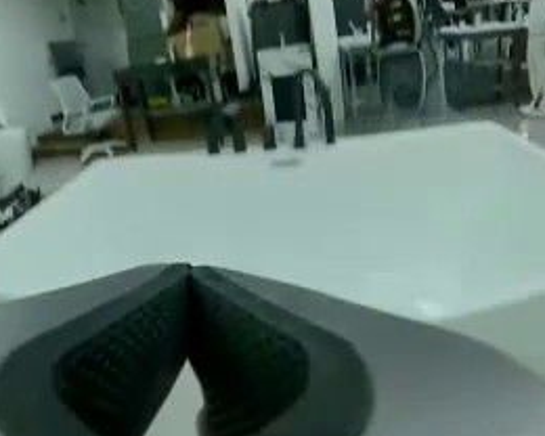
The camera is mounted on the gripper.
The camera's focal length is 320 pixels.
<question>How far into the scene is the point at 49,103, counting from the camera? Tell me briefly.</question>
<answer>Somewhere near 338 cm.</answer>
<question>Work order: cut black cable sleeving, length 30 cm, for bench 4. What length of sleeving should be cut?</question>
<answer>30 cm</answer>
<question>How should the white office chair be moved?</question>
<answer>Hold it by the backrest and push it gently, keeping the path clear.</answer>
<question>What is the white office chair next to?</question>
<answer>A dark desk</answer>
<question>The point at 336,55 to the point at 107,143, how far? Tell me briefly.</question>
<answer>approx 255 cm</answer>
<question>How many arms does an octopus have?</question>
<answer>Eight</answer>
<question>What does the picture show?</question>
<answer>A dark two-fingered gripper is in front of a broad white surface, with black objects at its far edge and a cluttered room with chairs and desks behind.</answer>
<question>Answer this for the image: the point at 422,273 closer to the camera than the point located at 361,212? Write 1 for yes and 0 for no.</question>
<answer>1</answer>
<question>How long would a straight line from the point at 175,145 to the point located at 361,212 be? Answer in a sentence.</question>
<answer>The distance is about 271 cm.</answer>
